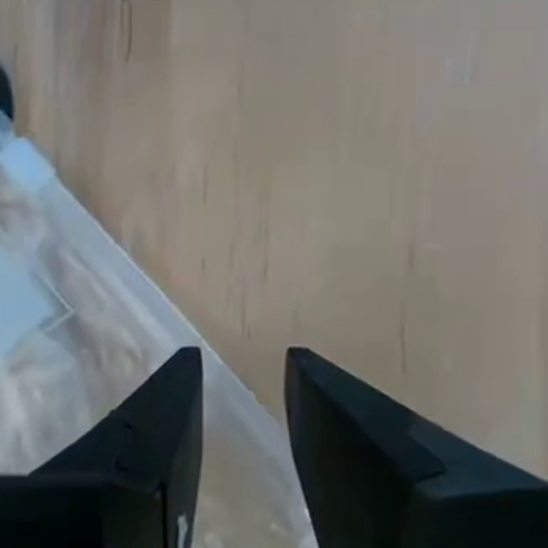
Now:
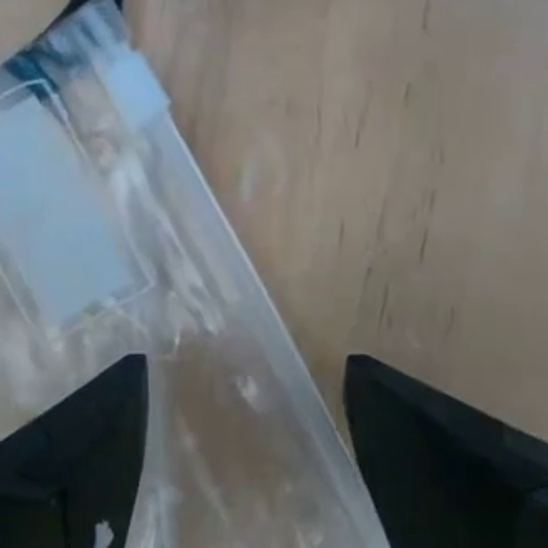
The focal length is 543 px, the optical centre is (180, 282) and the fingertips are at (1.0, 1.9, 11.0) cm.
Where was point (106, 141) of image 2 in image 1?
[11, 209]
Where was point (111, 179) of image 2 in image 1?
[22, 237]
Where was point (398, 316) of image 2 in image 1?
[255, 327]
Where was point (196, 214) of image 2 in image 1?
[96, 251]
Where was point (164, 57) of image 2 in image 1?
[51, 139]
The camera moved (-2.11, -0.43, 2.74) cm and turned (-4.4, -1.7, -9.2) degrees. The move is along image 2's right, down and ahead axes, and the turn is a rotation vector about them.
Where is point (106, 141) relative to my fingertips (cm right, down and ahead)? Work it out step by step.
Match in image 1: (11, 209)
Lens distortion: small
With the camera's turn undone = (11, 209) rotated by (4.4, 1.7, 9.2) degrees = (43, 142)
Parallax in x = 43 - 106 = -63 px
Pixels from centre = 43 - 180 = -137 px
Depth = (focal length · move right - pixels from centre · move ahead) / parallax = (543 · (-2.11) - (-137) · 2.74) / (-63) = (-1145.73 - (-375.38)) / (-63) = -770.35 / (-63) = 12.2 cm
Right of the camera = (x - centre x) · depth / focal length = (106 - 180) · 12.2 / 543 = -1.7 cm
Down from the camera = (y - centre y) · depth / focal length = (141 - 282) · 12.2 / 543 = -3.2 cm
From the fingertips = (right, down, depth) - fingertips = (-1.7, -3.2, 12.2) - (1.0, 1.9, 11.0) = (-2.7, -5.1, 1.2) cm
Between the fingers? no
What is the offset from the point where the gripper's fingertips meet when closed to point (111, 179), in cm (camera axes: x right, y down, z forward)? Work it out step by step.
Match in image 1: (22, 237)
Lens distortion: small
With the camera's turn undone = (22, 237) rotated by (4.4, 1.7, 9.2) degrees = (50, 172)
Parallax in x = 50 - 111 = -61 px
Pixels from centre = 50 - 180 = -130 px
Depth = (focal length · move right - pixels from centre · move ahead) / parallax = (543 · (-2.11) - (-130) · 2.74) / (-61) = (-1145.73 - (-356.2)) / (-61) = -789.53 / (-61) = 12.9 cm
Right of the camera = (x - centre x) · depth / focal length = (111 - 180) · 12.9 / 543 = -1.6 cm
Down from the camera = (y - centre y) · depth / focal length = (179 - 282) · 12.9 / 543 = -2.4 cm
From the fingertips = (right, down, depth) - fingertips = (-1.6, -2.4, 12.9) - (1.0, 1.9, 11.0) = (-2.6, -4.3, 1.9) cm
Between the fingers? no
